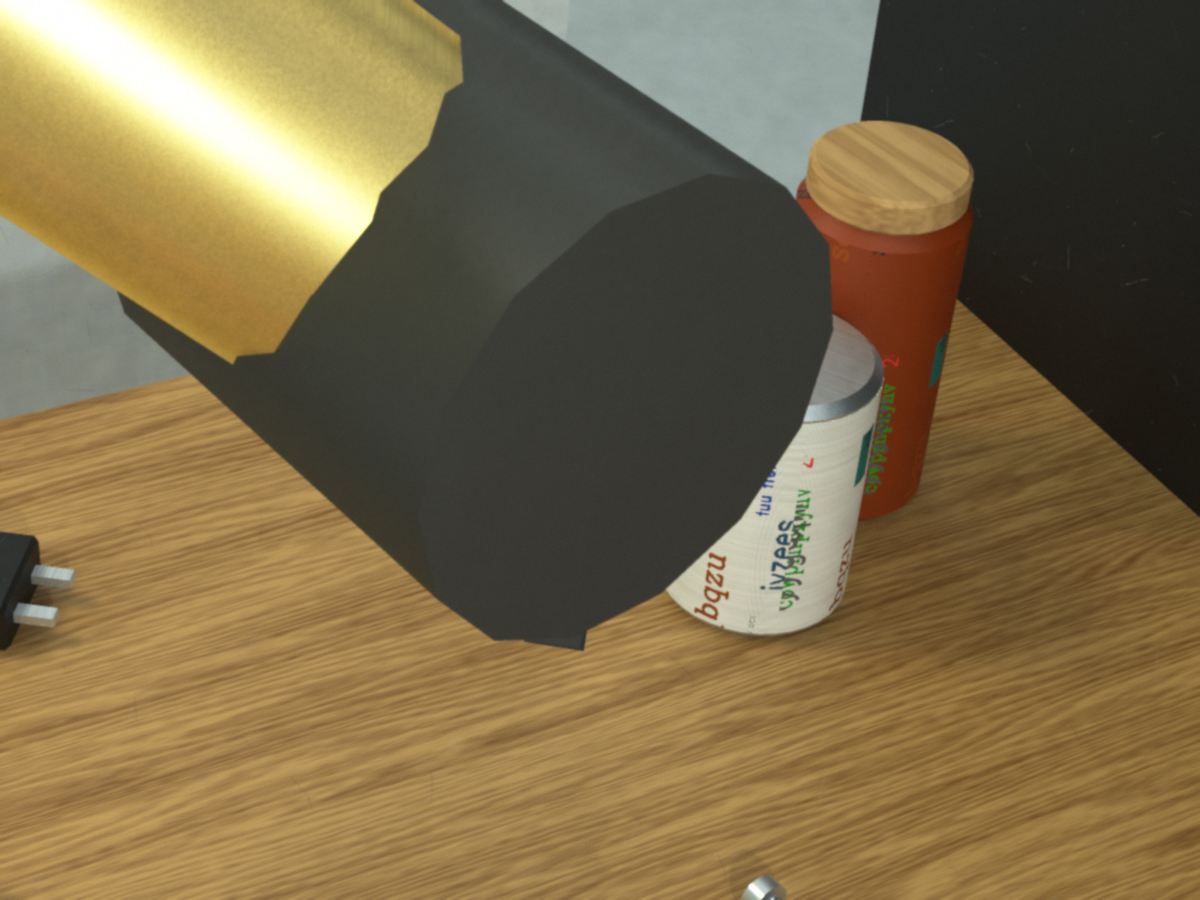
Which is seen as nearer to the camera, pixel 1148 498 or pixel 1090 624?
pixel 1090 624

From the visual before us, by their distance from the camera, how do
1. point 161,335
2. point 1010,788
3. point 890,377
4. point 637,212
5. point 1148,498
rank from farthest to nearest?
point 1148,498
point 890,377
point 1010,788
point 161,335
point 637,212

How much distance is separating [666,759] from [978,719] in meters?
0.12

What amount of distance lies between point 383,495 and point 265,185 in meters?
0.05

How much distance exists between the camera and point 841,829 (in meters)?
0.85

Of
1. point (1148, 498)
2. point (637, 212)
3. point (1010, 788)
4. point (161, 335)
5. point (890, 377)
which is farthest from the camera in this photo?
point (1148, 498)

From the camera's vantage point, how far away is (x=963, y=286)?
1.12 meters

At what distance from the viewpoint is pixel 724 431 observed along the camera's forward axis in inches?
15.21

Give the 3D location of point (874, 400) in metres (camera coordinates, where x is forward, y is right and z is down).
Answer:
(0.879, 0.099, -0.018)

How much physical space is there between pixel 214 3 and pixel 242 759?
0.55 metres

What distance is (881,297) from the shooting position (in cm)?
91.5

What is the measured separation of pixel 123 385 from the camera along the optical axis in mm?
1441

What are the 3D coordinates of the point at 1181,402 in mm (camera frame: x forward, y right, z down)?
(1002, 240, -20)

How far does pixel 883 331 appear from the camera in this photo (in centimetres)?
92.5

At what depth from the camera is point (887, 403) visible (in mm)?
947

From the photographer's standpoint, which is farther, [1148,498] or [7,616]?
[1148,498]

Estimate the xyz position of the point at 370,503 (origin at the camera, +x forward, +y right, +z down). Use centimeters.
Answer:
(36.1, -3.4, 0.8)

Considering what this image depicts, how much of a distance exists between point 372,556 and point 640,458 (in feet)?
1.91

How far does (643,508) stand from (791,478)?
49.9 cm

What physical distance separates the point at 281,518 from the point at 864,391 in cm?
24.3

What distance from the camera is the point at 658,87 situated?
310.8 cm

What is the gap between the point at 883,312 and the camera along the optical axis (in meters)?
0.92
